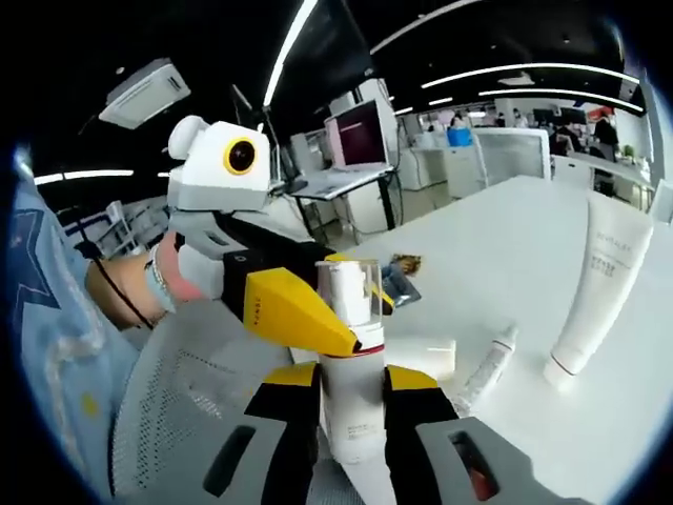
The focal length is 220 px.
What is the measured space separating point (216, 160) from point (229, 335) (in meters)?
0.336

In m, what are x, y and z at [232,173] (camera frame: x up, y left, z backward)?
(0.061, 0.080, -0.127)

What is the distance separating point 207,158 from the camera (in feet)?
0.355

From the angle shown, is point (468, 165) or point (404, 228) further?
point (468, 165)

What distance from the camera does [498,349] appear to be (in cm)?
17.5

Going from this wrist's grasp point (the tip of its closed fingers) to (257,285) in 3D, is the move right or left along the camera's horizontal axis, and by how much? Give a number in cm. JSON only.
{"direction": "left", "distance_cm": 4.6}

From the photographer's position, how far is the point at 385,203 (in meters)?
0.892

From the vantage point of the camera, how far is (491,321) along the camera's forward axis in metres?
0.239

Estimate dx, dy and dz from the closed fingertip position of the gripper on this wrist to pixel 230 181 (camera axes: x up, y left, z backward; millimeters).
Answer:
(111, 93, -1)

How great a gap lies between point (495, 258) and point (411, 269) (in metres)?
0.163

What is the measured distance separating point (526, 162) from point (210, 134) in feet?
4.267

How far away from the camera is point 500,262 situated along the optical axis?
33.2cm

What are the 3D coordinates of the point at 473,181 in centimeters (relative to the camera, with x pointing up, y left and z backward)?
(104.3, -156.7, -238.4)

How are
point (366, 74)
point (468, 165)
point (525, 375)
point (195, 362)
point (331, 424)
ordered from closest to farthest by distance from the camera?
point (331, 424) → point (525, 375) → point (195, 362) → point (366, 74) → point (468, 165)

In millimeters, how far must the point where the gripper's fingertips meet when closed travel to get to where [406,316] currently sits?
182

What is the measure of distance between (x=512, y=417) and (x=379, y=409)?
16.0cm

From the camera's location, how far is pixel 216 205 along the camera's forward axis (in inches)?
5.01

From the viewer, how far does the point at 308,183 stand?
83.9 cm

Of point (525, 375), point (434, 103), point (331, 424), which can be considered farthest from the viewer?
point (434, 103)

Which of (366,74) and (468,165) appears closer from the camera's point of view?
(366,74)

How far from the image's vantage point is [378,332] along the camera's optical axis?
97 mm

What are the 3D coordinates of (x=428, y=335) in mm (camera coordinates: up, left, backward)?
(-90, -97, -256)

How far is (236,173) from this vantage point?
12.9cm

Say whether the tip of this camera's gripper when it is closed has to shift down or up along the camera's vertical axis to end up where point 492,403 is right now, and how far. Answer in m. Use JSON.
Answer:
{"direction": "down", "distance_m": 0.081}

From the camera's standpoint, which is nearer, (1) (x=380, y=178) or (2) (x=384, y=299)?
(2) (x=384, y=299)

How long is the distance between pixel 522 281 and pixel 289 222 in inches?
63.51

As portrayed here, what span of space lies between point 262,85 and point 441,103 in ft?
13.339
